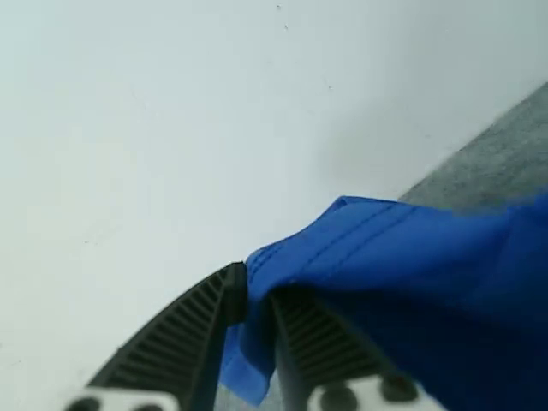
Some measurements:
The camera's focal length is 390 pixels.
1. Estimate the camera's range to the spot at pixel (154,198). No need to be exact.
It's roughly 0.31 meters from the lens.
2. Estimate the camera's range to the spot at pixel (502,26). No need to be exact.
It's roughly 0.27 meters from the lens.
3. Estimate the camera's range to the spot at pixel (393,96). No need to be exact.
It's roughly 0.29 meters from the lens.
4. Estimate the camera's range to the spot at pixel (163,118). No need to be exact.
It's roughly 0.27 meters from the lens.
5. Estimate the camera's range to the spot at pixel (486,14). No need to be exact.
It's roughly 0.27 meters from the lens.
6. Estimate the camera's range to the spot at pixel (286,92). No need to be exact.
It's roughly 0.28 meters from the lens.
